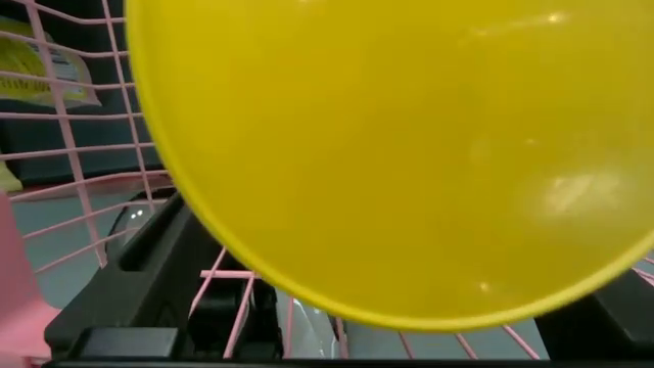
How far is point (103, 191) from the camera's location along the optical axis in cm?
38.3

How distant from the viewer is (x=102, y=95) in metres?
0.345

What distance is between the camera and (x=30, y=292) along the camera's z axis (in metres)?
0.165

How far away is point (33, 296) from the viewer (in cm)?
16.6

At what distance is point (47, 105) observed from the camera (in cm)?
32.1

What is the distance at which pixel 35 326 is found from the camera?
15.9cm
